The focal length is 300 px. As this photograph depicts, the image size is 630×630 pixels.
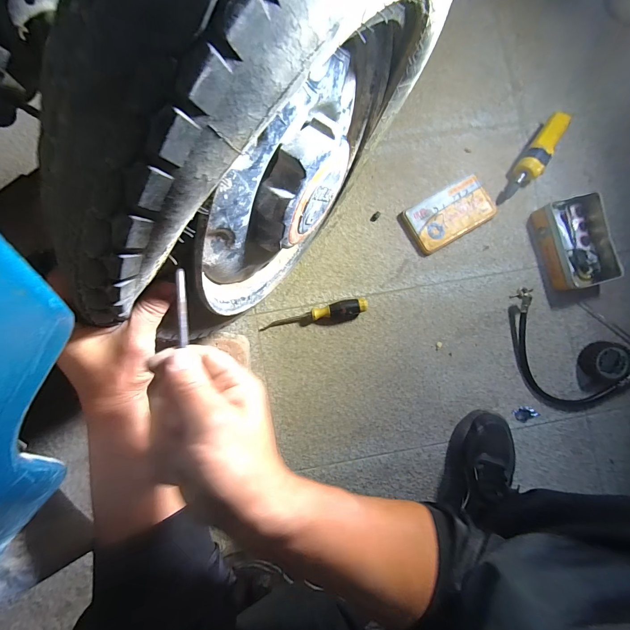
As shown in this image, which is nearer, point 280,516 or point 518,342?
point 280,516

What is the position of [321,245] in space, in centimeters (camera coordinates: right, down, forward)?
(1.3, -13.5, 57.8)

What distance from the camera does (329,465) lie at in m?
0.548

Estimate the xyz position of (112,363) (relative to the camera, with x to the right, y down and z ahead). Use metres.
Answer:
(-0.153, 0.036, 0.225)

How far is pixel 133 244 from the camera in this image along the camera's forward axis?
151 millimetres

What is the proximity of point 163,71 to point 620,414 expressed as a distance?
32.84 inches

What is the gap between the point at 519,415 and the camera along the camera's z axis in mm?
562

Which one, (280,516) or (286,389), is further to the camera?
(286,389)

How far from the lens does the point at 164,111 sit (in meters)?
0.118

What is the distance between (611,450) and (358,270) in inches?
23.01

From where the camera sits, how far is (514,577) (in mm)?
205

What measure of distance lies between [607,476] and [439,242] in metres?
0.543

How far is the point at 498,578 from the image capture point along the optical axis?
209 millimetres

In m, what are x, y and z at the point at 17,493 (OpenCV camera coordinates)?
(-0.137, 0.083, 0.137)

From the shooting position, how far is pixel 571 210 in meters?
0.567

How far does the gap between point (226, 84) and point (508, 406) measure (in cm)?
65.6

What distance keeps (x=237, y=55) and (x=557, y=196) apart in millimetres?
710

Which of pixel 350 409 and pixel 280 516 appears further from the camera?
pixel 350 409

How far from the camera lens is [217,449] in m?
0.171

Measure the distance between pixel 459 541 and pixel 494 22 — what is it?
0.841 m

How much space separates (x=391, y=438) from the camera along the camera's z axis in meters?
0.557
